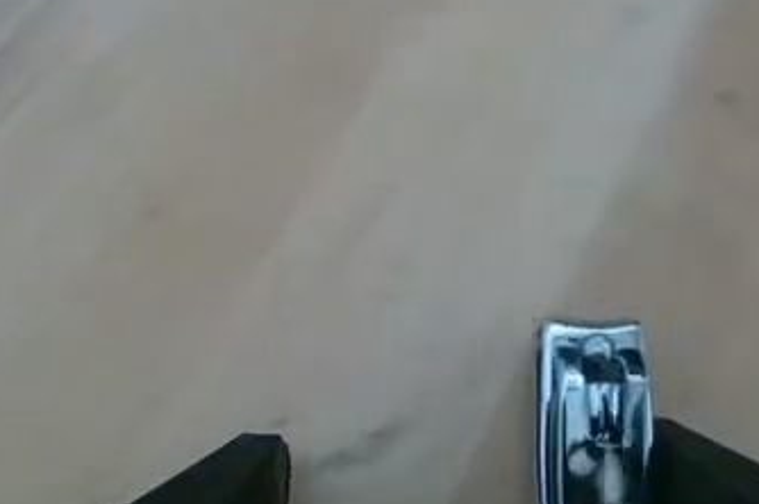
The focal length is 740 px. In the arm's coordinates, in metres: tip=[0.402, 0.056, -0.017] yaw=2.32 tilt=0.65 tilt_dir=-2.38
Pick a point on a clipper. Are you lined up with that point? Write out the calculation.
Clipper: pixel (591, 498)
Spot straight below the gripper: (460, 447)
Gap right in the image ≈ 0.017 m
Gap up in the image ≈ -0.008 m
Image right, in the arm's axes = (cos(yaw), sin(yaw)) = (cos(2.32), sin(2.32)) = (-0.681, 0.732)
Image up, in the arm's axes = (-sin(yaw), cos(yaw)) = (-0.732, -0.681)
Move = gap right × image right + gap up × image up = 0.017 × (-0.681, 0.732) + (-0.008) × (-0.732, -0.681) = (-0.006, 0.018) m
Target = tip + move = (0.402, 0.056) + (-0.006, 0.018) = (0.396, 0.074) m
Distance to move = √((-0.006)² + 0.018²) = 0.019 m
Lined up (within 0.02 m)? 0.019 < 0.02, so yes
